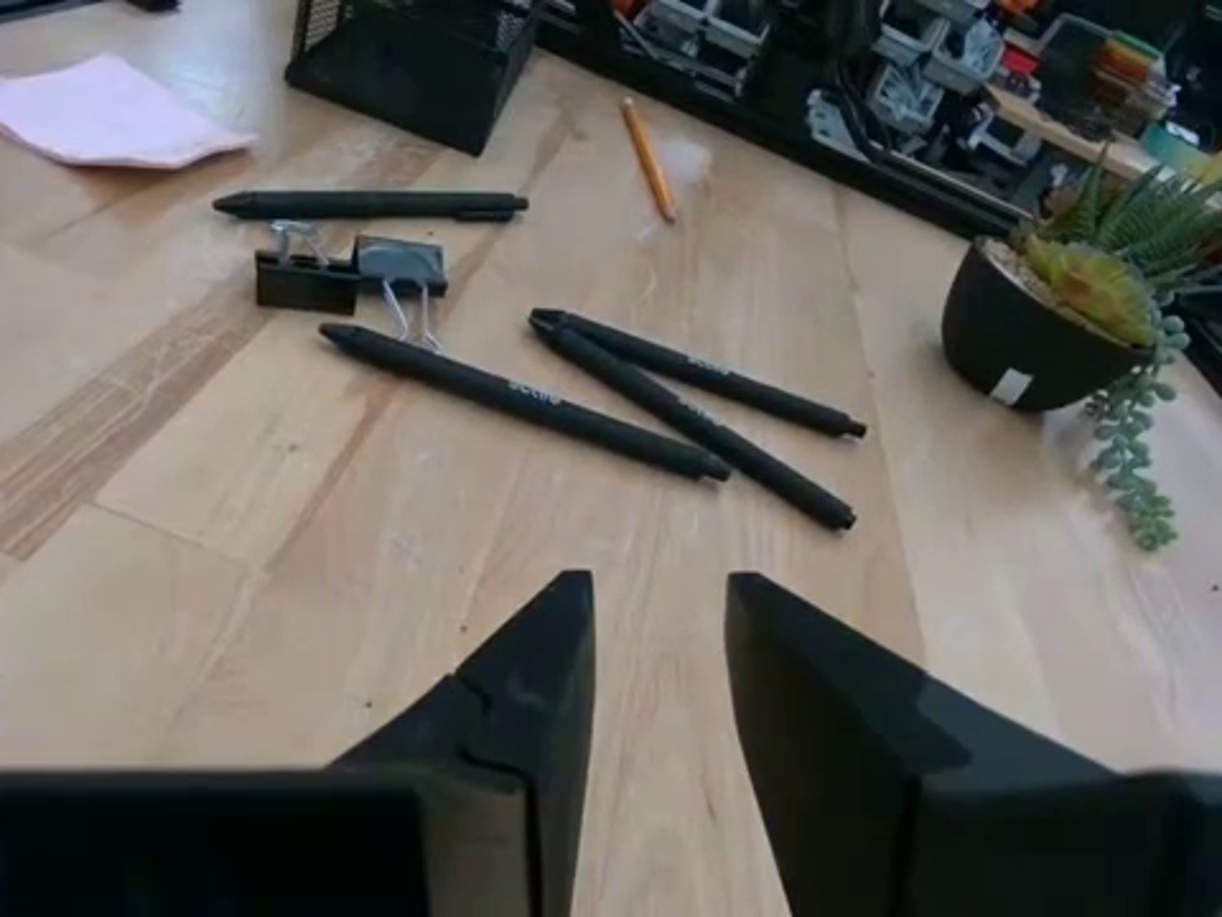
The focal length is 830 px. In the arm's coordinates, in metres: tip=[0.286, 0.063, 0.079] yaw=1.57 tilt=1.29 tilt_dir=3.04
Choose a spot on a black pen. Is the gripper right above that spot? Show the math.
Black pen: at (375, 347)
Spot straight below the gripper: (484, 897)
Gap right in the image ≈ -0.056 m
Gap up in the image ≈ 0.158 m
Image right, in the arm's axes = (cos(yaw), sin(yaw)) = (cos(1.57), sin(1.57)) = (0.001, 1.000)
Image up, in the arm's axes = (-sin(yaw), cos(yaw)) = (-1.000, 0.001)
Move = gap right × image right + gap up × image up = -0.056 × (0.001, 1.000) + 0.158 × (-1.000, 0.001) = (-0.158, -0.056) m
New position = tip + move = (0.286, 0.063) + (-0.158, -0.056) = (0.128, 0.007) m
Length of the move = √((-0.158)² + (-0.056)²) = 0.168 m
Lined up (within 0.02 m)? 0.168 ≥ 0.02, so no
